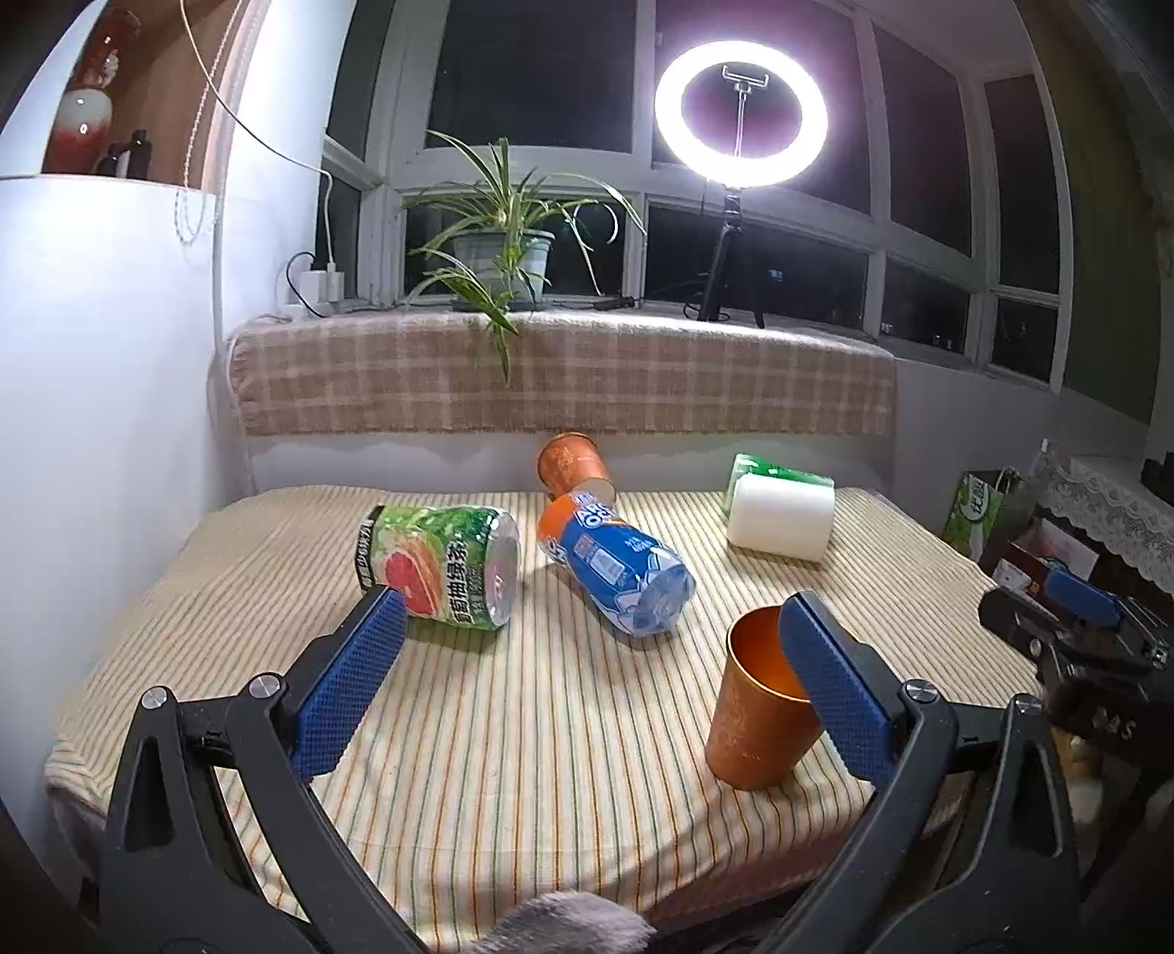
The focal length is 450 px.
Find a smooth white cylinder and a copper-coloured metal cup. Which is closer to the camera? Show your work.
Smooth white cylinder: at (776, 514), depth ≈ 38.4 cm
Copper-coloured metal cup: at (569, 461), depth ≈ 46.2 cm
Comparison: 38.4 < 46.2
Closer to the camera: smooth white cylinder
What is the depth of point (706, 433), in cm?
56.4
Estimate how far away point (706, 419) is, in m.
0.555
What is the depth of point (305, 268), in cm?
60.4
